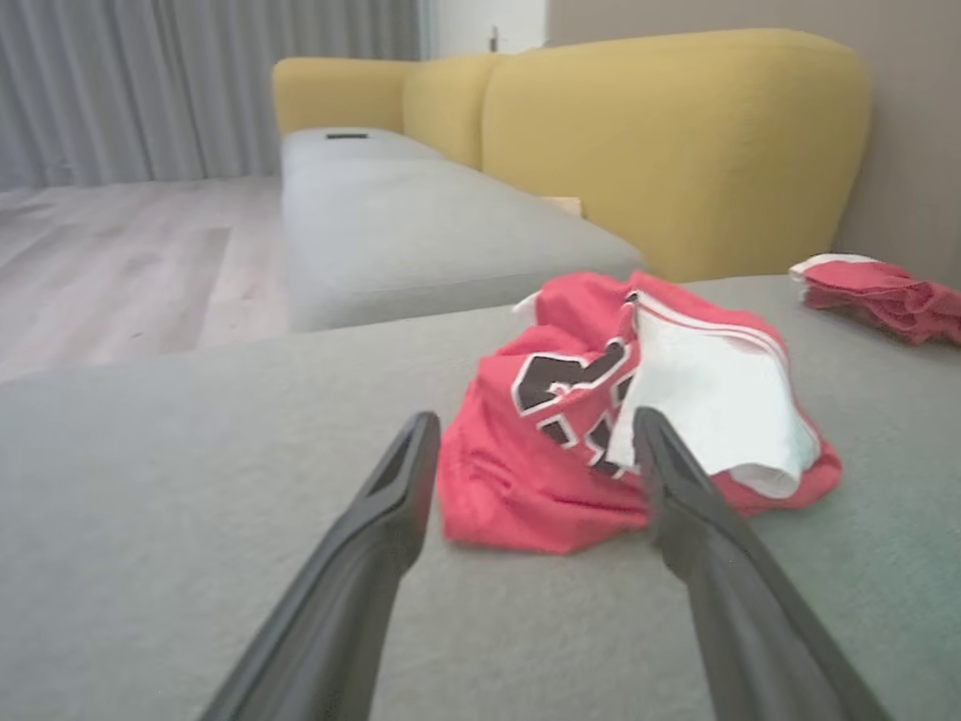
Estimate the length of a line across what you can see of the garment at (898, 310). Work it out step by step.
Real size ≈ 5.0 cm
Opposite edges: (891, 330), (911, 275)
Apparent size = √((911 - 891)² + (330 - 275)²) = 59 px
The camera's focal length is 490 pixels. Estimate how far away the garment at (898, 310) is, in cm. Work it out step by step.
Distance = focal length · real size / apparent size = 490 · 5.0 / 59 = 41.5 cm
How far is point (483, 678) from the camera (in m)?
0.185
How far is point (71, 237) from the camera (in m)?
1.914
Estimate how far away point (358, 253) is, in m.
0.696
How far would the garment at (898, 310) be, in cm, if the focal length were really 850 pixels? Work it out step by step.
Distance = focal length · real size / apparent size = 850 · 5.0 / 59 = 72.0 cm
